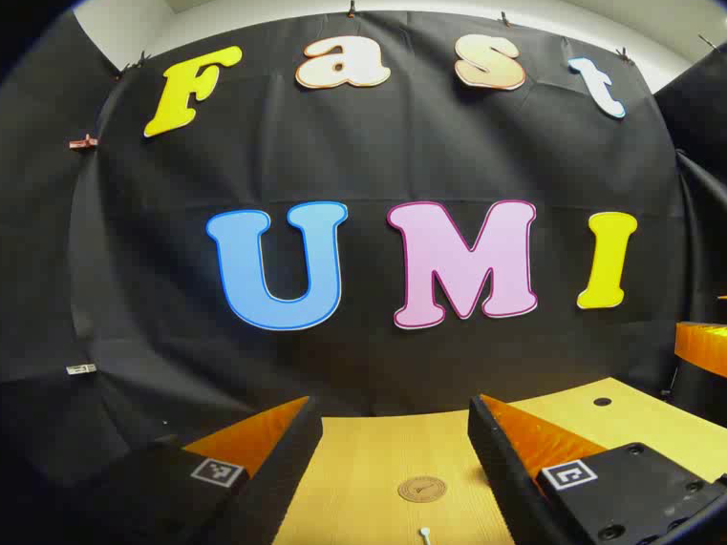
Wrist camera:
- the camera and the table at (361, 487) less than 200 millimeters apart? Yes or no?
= no
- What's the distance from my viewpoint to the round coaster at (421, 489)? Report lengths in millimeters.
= 439
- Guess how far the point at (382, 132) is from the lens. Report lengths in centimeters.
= 63.9
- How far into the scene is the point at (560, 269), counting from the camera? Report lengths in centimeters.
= 65.2
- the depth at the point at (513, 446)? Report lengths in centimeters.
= 8.6
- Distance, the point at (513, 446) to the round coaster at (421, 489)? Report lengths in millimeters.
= 535
